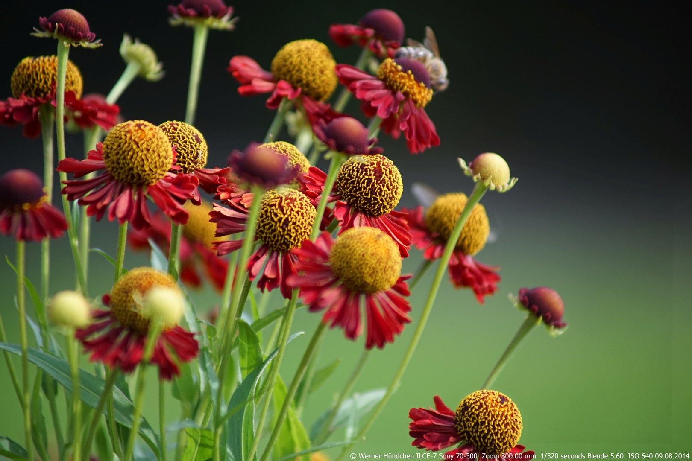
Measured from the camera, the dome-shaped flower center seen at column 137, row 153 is 21.7 centimetres away.
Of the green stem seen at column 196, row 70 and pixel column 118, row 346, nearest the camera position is pixel column 118, row 346.
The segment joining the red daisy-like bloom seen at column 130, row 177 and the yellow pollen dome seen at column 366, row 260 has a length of 6.7 centimetres.
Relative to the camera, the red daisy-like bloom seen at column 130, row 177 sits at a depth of 21.9 centimetres.
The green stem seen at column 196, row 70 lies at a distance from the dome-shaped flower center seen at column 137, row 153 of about 7.6 centimetres.
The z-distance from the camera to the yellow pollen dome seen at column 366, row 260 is 20.5 centimetres.
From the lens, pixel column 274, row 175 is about 18.6 centimetres away.
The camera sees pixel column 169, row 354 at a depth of 19.0 centimetres.
